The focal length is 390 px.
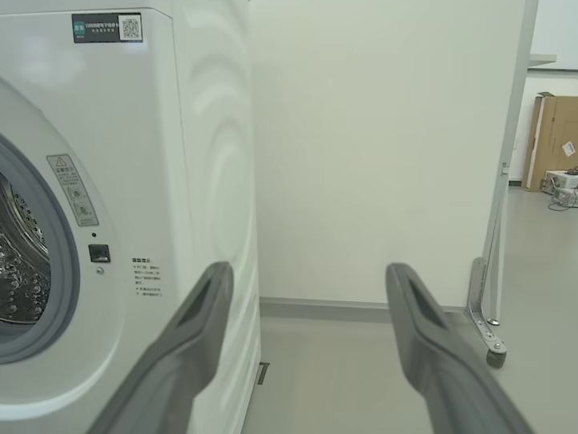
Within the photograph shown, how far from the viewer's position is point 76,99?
1.241 feet

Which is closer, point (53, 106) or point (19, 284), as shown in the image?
point (53, 106)

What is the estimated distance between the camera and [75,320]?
0.452 m

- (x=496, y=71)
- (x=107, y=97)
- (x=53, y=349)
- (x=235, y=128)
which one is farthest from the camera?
(x=496, y=71)

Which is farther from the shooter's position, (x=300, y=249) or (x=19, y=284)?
(x=300, y=249)

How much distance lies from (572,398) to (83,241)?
99.6cm

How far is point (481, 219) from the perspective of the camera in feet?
3.325

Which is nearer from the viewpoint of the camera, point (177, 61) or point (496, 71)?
point (177, 61)

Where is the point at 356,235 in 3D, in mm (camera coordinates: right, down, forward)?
(179, 49, 1043)

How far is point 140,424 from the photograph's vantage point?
0.061 meters

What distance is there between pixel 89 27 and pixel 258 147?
2.172 feet

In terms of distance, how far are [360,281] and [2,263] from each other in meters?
0.816

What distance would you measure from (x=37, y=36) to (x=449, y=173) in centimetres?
88.8

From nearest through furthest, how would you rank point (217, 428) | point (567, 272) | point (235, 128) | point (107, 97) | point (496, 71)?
point (107, 97), point (217, 428), point (235, 128), point (496, 71), point (567, 272)

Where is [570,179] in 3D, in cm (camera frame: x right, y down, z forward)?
(187.9, -25.3, 259.8)

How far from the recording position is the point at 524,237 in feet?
6.206

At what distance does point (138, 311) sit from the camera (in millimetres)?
420

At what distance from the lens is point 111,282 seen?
43.1 cm

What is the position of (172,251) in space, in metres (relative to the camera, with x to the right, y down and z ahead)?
(-0.120, 0.035, 0.403)

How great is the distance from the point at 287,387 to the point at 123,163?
2.191 ft

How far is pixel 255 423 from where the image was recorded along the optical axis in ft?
2.470

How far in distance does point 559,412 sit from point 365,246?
57.2 cm

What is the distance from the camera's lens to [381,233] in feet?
3.403
